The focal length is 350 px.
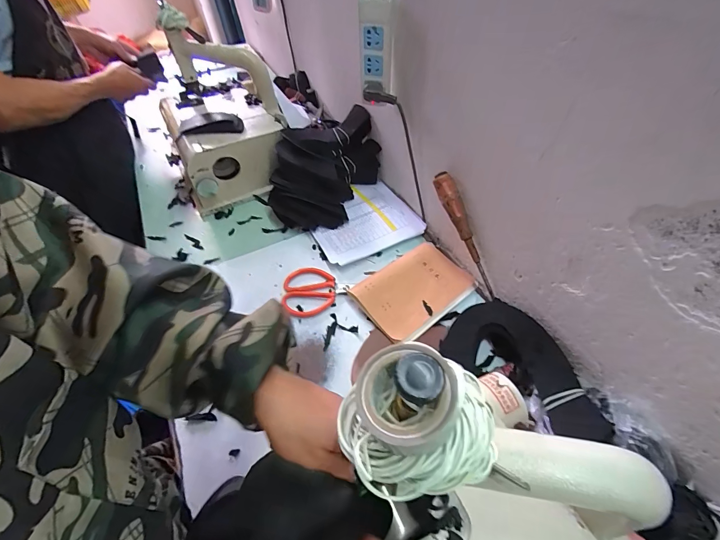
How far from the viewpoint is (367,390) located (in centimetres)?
17.0

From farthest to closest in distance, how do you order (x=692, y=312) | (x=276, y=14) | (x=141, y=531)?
1. (x=276, y=14)
2. (x=692, y=312)
3. (x=141, y=531)

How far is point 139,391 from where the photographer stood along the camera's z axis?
1.025 feet

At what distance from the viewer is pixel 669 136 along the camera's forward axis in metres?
0.28

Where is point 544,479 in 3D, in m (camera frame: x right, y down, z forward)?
(0.120, 0.136, 0.223)

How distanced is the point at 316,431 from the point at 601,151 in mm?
374

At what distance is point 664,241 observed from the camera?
1.056 feet

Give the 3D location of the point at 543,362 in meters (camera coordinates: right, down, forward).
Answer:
(0.254, 0.128, 0.475)

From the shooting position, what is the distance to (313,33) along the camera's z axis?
0.90m

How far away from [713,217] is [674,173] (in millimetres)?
47

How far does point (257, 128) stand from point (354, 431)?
75.1 centimetres

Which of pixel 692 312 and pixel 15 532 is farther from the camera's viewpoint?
pixel 692 312

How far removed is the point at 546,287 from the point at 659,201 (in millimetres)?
194

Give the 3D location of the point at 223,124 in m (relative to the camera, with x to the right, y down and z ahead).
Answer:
(-0.301, -0.323, 0.775)

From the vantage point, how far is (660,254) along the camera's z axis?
32.7 centimetres

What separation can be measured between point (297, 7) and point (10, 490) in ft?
3.42

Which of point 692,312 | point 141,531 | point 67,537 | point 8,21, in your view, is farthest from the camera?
point 8,21

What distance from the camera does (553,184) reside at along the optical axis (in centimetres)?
40.2

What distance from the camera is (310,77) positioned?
1079 millimetres

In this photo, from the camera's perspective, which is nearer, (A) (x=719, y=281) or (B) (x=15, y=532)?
(B) (x=15, y=532)

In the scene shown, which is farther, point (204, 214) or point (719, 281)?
point (204, 214)

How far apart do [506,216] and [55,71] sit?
2.975ft

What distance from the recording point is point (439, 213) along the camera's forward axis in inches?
27.16
